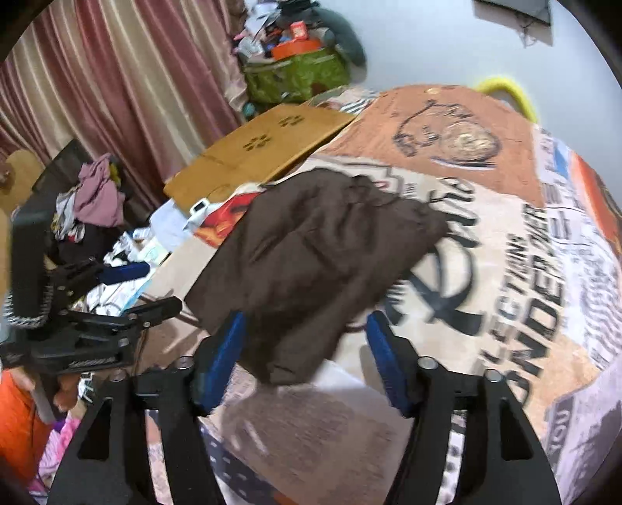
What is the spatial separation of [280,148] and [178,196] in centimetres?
28.0

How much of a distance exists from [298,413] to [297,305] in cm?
7.3

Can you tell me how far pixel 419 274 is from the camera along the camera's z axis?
0.563 ft

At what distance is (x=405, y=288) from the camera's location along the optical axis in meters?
0.169

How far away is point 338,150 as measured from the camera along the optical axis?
413 millimetres

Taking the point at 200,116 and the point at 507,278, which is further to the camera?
the point at 200,116

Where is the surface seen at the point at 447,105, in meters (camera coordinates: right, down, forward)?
(0.320, -0.340, 0.382)

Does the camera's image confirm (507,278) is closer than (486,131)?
Yes

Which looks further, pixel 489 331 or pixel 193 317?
pixel 193 317

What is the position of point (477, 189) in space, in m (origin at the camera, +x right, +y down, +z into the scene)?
(0.240, -0.096, 0.259)

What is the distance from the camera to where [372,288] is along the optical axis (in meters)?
0.163

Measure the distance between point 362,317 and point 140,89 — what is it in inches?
61.74

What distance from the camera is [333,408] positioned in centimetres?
12.6

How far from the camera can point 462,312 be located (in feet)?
0.466

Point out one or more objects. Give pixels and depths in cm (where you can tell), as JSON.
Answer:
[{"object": "orange sleeve", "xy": [16, 420]}, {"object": "garment", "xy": [319, 264], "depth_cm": 17.8}]

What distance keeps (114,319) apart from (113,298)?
512 mm

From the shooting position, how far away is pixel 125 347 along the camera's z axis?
10.5cm

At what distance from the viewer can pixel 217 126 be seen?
4.273ft
